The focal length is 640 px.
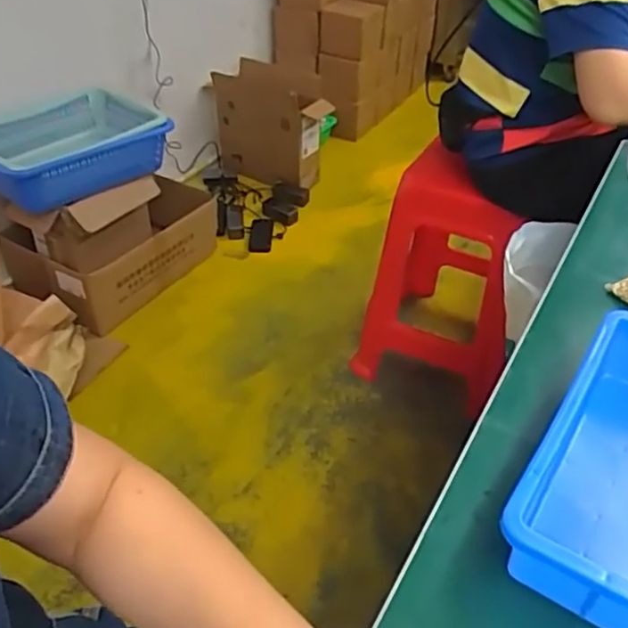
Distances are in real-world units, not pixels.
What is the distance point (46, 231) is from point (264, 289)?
63.5 cm

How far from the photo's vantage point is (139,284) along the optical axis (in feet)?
6.124

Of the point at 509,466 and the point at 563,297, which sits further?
the point at 563,297

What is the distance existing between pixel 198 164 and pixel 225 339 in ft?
3.324

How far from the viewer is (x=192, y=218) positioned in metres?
1.889

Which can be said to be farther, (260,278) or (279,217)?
(279,217)

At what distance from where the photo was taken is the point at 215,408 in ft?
5.398

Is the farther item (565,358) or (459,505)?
(565,358)

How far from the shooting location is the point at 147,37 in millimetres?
2114

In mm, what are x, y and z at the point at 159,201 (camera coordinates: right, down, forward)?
(-436, -316, 1804)

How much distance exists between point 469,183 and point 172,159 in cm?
140.5

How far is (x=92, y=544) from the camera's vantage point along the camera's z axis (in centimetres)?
35.9

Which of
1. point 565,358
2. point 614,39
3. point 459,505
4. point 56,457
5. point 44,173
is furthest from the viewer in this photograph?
point 44,173

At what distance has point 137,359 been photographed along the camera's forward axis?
180.1 centimetres

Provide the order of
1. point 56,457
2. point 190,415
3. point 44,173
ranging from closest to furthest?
point 56,457, point 44,173, point 190,415

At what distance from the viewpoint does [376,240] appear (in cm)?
215.3

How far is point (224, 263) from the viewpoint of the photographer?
2.076 meters

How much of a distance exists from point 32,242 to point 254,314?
63.5 centimetres

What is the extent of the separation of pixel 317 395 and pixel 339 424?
12.8 centimetres

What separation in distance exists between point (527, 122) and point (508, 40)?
0.143 m

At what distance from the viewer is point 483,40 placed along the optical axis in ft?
3.769

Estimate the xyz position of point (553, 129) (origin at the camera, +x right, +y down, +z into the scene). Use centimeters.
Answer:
(42.2, -32.5, 113.2)

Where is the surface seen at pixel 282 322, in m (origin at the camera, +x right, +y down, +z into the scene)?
(-0.089, 0.023, 1.829)
